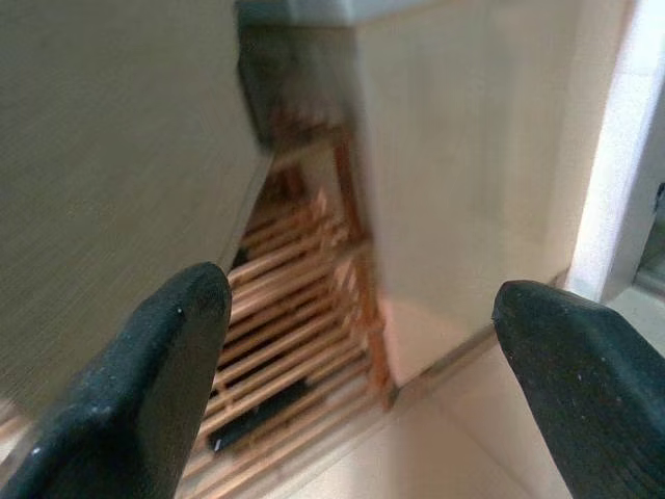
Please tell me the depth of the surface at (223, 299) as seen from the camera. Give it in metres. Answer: The depth is 0.098 m.
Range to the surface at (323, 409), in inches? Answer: Estimated at 32.7 in.
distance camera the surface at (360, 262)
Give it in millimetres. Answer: I'd say 667 mm.
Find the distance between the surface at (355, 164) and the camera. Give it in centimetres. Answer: It's roughly 55.4 cm from the lens.
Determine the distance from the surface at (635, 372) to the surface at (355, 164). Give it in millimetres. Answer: approx 509 mm
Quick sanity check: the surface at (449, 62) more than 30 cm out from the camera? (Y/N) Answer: Y.
